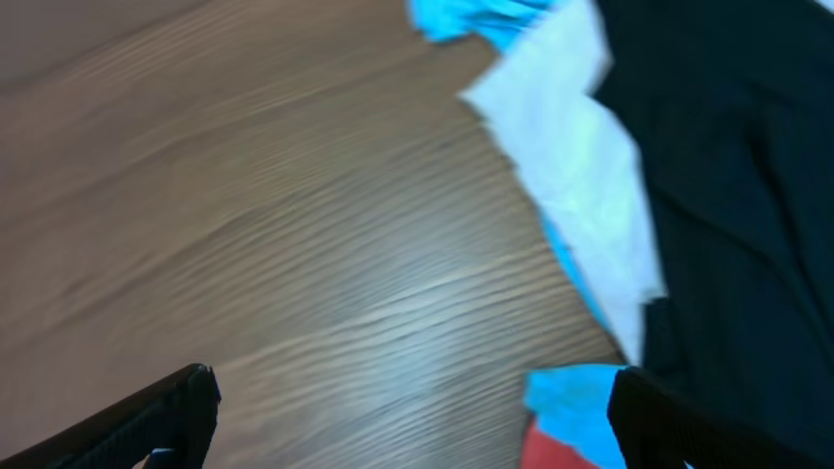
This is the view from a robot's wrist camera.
Question for the scene: gripper goes 30 cm ahead in its facing direction — is the blue cloth located at (568, 391) still beyond it? Answer yes or no.
no

Question for the scene: gripper goes 60 cm ahead in its facing direction — is the black cloth located at (717, 90) still beyond it? Answer yes or no.
no

From the hand camera, give the blue cloth located at (568, 391)'s vertical offset from the gripper centerline. (in centimeters)
down by 15.1

Should the end effector go left or right so it's aligned with the black cloth located at (717, 90)?
right

Whether the blue cloth located at (568, 391) is to the gripper's right. Answer yes or no.
yes

